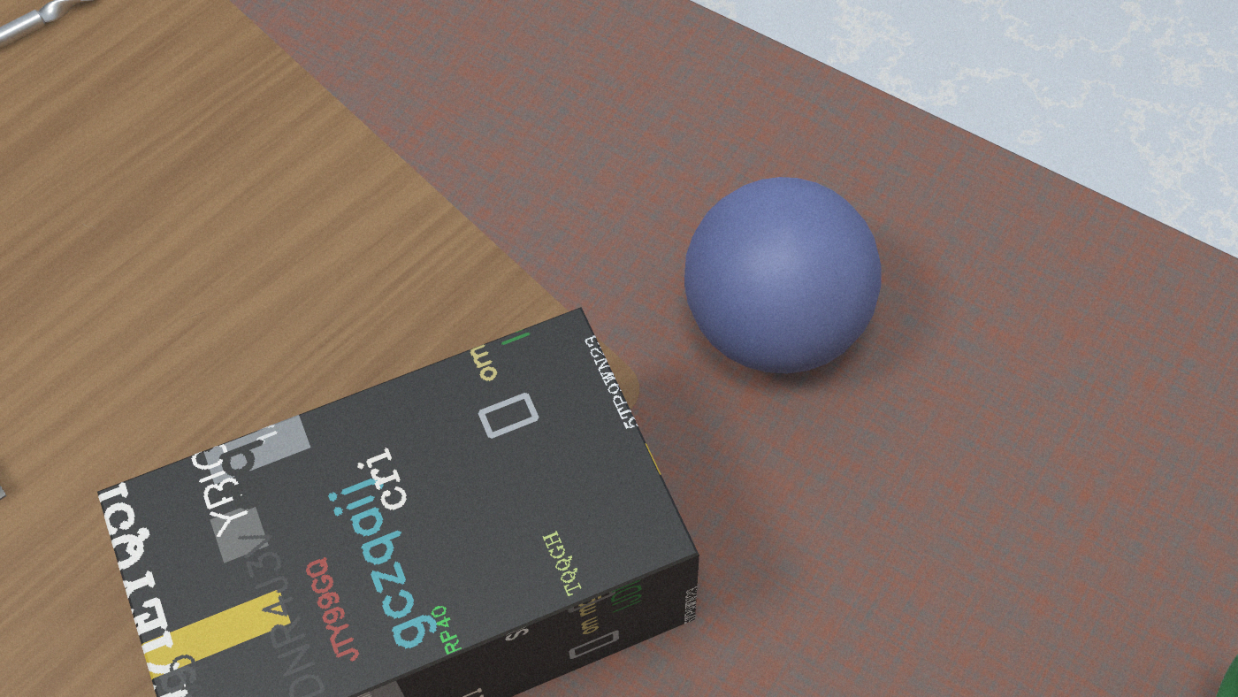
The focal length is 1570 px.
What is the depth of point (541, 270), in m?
0.576
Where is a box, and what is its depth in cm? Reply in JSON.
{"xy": [412, 536], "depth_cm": 46.2}
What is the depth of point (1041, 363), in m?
0.554
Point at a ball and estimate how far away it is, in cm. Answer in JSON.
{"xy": [783, 275], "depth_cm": 50.1}
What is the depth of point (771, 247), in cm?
50.2
